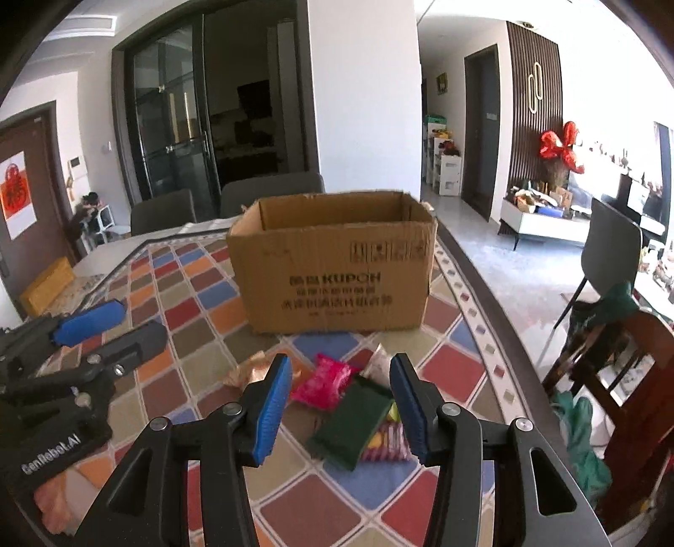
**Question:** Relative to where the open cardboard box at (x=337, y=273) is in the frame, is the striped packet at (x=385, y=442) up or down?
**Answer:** Down.

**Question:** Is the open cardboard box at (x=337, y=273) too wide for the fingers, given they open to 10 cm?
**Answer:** Yes.

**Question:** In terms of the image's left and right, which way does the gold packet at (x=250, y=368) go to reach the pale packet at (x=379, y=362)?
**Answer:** Right.

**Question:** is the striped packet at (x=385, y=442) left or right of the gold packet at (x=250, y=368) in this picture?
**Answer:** Right.

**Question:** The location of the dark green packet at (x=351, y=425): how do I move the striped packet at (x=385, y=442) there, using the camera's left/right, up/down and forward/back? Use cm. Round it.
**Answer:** 3 cm to the left, then 2 cm up, then 0 cm back.

